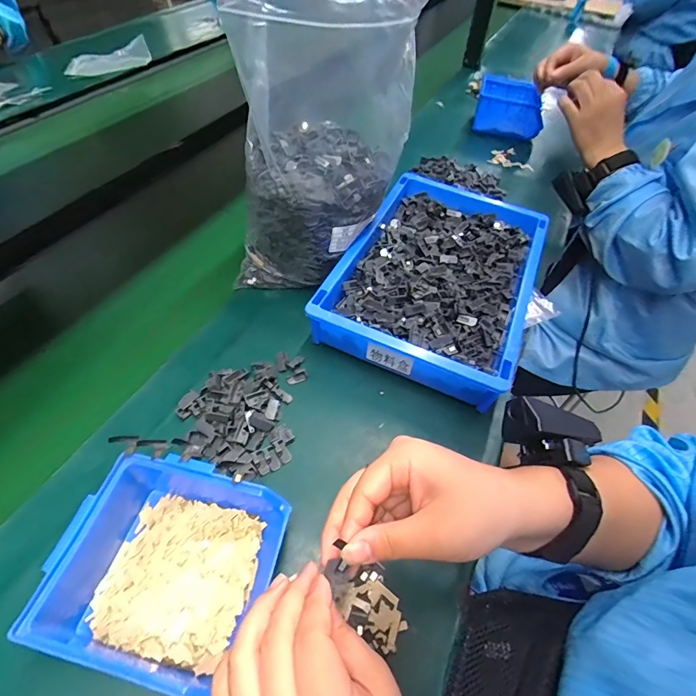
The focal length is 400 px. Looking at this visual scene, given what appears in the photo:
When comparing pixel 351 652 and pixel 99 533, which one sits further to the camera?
pixel 99 533

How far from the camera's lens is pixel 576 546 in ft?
0.825

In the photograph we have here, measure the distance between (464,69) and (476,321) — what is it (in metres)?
0.965

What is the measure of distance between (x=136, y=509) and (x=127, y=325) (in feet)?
0.760

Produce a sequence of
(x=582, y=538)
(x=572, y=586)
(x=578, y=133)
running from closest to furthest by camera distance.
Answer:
1. (x=582, y=538)
2. (x=572, y=586)
3. (x=578, y=133)

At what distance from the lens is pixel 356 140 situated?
1.563ft

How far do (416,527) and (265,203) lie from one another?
341 mm

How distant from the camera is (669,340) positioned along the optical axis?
0.685 metres

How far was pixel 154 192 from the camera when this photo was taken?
706mm

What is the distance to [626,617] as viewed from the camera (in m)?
0.214

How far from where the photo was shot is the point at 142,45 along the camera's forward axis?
0.985 metres

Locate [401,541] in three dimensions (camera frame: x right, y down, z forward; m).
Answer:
(0.029, 0.106, 0.219)

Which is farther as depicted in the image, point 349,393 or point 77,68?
point 77,68

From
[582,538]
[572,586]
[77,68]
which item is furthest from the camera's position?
[77,68]

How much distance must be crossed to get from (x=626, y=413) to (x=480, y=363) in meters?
1.310

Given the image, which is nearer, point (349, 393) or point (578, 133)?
point (349, 393)

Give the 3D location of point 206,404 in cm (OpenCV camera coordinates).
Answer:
(-13.9, 5.5, 39.2)

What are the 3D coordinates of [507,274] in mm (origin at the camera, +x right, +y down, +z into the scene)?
(198, -90, 492)

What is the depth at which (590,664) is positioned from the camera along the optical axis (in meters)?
0.211

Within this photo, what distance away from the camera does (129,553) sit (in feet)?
1.036

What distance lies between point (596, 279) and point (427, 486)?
0.590 meters

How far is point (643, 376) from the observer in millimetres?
707

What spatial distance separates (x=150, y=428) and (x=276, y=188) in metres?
0.265
